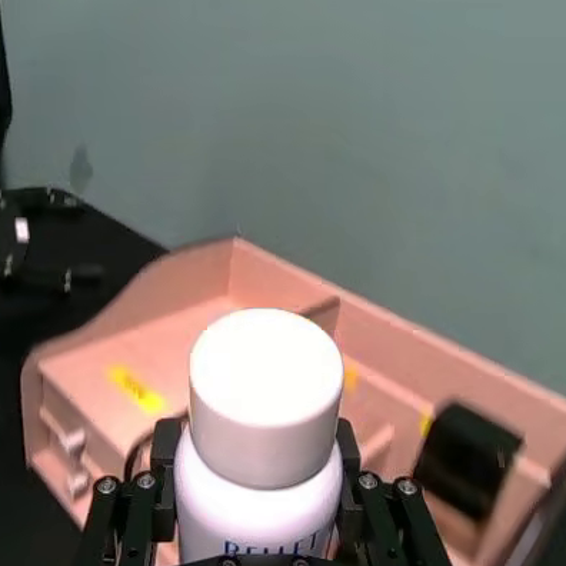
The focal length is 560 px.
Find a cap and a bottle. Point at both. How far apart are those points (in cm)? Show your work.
Cap: pixel (266, 369), depth ≈ 12.2 cm
Bottle: pixel (256, 472), depth ≈ 11.8 cm
Difference in the image plane ≈ 2.1 cm
Depth difference = 12.2 − 11.8 = 0.4 cm
Straight-line distance = √(difference in the image plane² + depth difference²) = √(2.1² + 0.4²) = 2.1 cm
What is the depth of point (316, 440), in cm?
11.9
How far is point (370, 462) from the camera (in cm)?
30.4
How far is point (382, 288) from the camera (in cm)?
54.1
